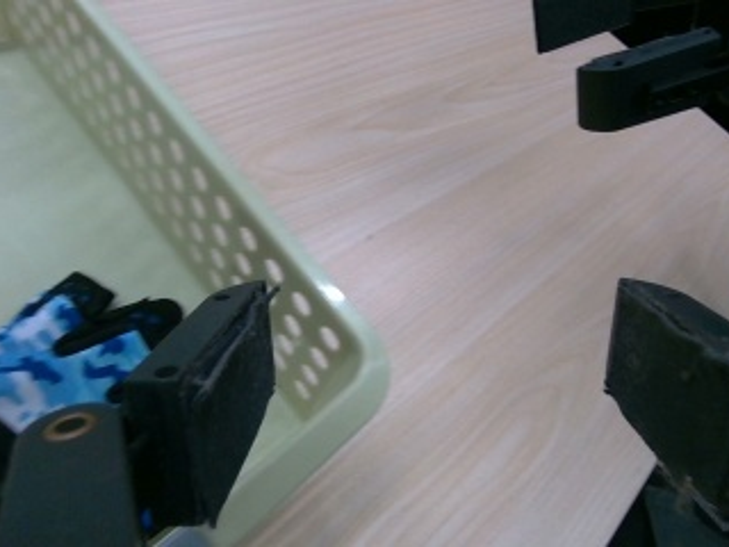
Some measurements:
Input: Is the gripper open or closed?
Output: Open
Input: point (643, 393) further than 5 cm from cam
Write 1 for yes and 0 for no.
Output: 1
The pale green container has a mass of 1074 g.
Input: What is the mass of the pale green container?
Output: 1074 g
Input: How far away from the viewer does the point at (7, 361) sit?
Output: 18 cm
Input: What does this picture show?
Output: A robot gripper is over a light wood-grain surface beside a pale green basket that holds a blue and black patterned fabric item.
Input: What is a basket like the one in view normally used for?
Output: Holding or storing things
